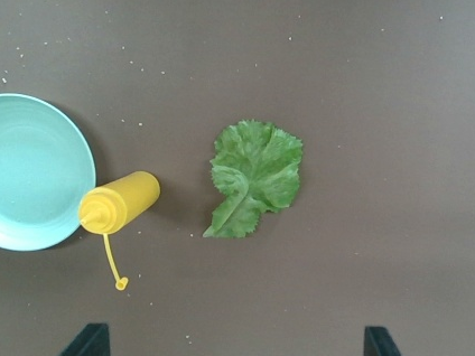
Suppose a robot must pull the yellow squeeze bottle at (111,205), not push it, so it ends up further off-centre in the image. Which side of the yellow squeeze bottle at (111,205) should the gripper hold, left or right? left
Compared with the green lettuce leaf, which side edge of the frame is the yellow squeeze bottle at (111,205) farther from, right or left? right
